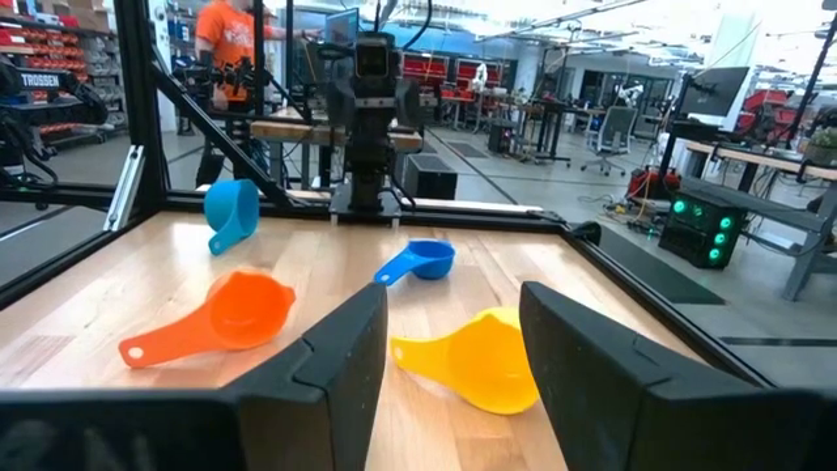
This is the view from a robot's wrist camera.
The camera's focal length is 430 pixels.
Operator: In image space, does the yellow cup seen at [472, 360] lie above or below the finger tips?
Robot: Below.
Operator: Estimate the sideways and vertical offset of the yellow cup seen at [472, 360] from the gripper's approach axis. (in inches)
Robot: Right 1.4 in and down 6.5 in.
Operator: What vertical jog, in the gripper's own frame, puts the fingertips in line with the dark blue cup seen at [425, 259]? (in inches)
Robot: Down 6.5 in.
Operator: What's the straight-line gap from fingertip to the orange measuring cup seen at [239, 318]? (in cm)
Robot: 33.8 cm.
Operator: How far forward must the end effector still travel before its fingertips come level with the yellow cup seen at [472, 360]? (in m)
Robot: 0.196 m.
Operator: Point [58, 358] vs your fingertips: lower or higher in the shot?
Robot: Lower.
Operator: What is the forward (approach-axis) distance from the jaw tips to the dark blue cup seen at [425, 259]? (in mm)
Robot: 404 mm.
